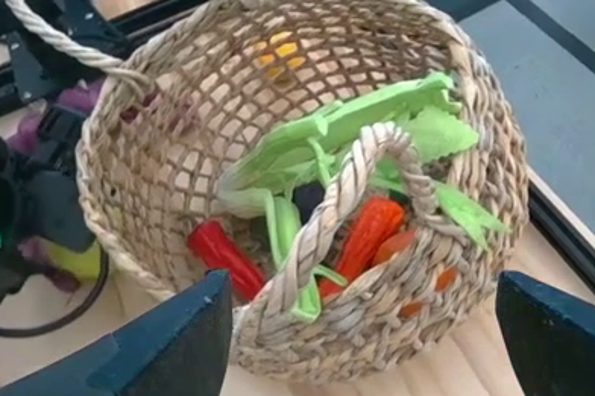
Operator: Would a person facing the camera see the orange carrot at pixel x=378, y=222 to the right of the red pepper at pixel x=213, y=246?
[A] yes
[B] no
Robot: B
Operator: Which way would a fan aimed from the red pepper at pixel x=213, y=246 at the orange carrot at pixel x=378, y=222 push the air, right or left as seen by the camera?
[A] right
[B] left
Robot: A
